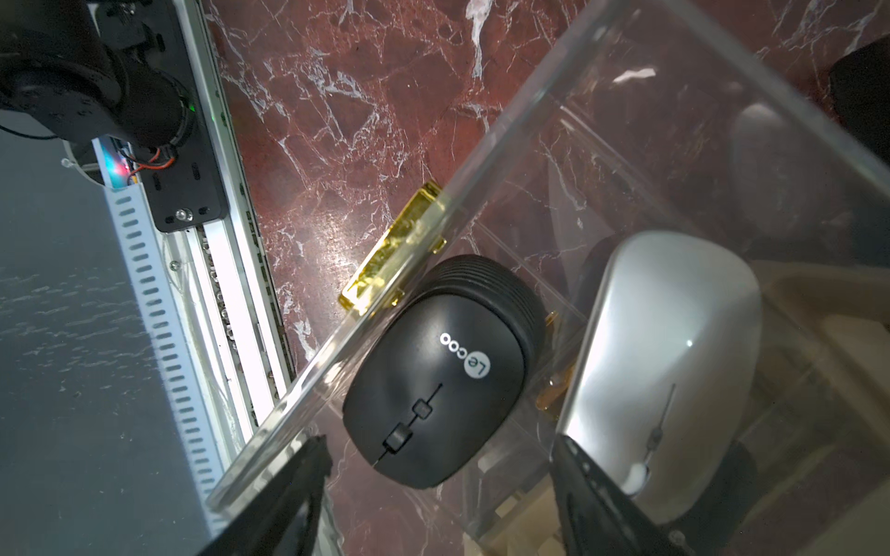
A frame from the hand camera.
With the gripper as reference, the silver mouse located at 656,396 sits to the right.
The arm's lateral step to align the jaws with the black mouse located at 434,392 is 0.002 metres left.
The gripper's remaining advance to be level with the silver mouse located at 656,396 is 0.020 metres.
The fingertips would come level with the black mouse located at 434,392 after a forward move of 0.023 metres.
